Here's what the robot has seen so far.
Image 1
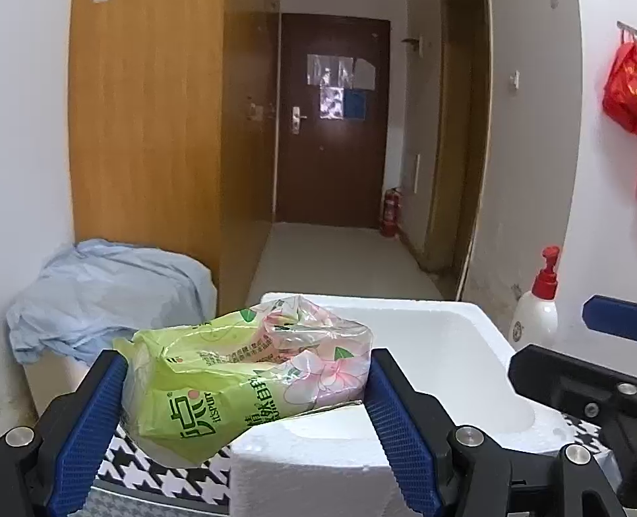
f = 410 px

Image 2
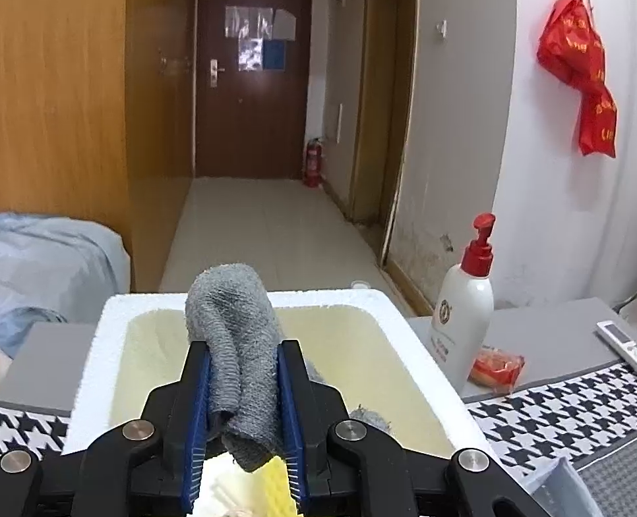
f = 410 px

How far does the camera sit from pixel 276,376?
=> 113 mm
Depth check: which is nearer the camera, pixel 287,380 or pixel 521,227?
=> pixel 287,380
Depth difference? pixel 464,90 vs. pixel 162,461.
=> 1426 mm
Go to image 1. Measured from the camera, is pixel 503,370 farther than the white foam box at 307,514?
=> yes
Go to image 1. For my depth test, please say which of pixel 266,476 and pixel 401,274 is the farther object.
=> pixel 401,274
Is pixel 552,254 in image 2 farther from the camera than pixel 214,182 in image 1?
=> yes
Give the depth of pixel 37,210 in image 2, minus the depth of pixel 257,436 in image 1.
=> 983 mm
